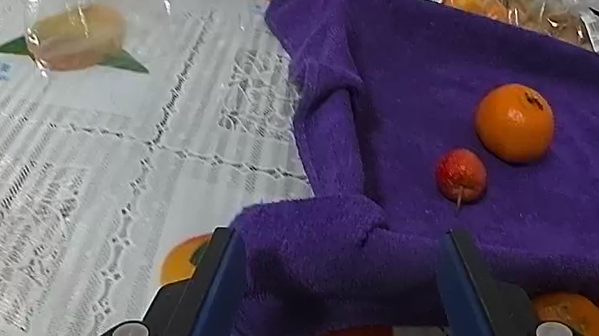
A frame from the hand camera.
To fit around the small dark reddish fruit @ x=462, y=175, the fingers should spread 0.9 in.
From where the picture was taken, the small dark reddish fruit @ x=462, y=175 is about 8.3 in away.
